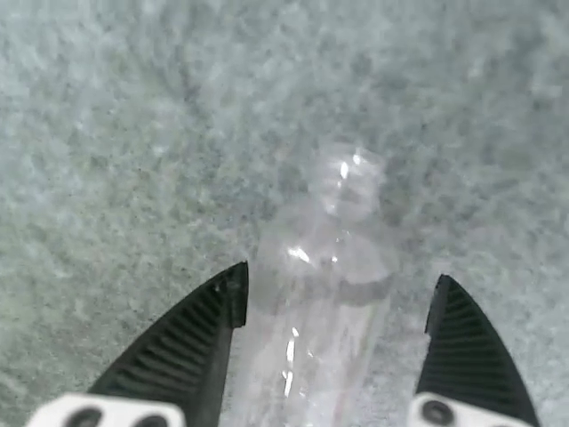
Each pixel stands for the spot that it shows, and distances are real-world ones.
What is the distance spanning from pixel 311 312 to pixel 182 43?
97mm

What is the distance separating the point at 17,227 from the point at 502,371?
0.153 m

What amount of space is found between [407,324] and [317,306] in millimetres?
40

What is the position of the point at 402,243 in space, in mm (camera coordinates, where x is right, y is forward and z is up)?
(39, 143, -10)

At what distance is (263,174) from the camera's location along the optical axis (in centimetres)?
13.3

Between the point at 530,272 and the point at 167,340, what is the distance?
12.9cm

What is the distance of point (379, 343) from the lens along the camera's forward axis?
6.34 inches

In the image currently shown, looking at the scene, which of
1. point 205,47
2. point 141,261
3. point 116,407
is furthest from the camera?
point 141,261

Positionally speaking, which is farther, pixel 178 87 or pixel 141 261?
pixel 141 261

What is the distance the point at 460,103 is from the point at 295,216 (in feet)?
0.205

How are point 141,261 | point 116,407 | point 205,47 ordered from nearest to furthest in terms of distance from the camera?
point 116,407 → point 205,47 → point 141,261

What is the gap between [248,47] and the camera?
116mm

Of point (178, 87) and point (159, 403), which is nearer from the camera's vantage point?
point (159, 403)

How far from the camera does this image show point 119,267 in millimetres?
147

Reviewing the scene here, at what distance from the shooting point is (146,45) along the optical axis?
0.116 metres

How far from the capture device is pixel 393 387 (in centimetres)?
17.2

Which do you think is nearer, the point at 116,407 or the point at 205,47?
the point at 116,407

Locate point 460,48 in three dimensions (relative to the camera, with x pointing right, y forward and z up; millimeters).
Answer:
(49, 117, 48)

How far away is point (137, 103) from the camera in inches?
4.83

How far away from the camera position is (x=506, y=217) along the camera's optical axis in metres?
0.140

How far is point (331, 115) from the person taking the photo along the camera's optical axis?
124 millimetres

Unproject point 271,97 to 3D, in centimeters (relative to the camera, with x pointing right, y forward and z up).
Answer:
(-0.7, 12.2, 3.6)

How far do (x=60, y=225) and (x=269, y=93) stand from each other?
0.086 metres
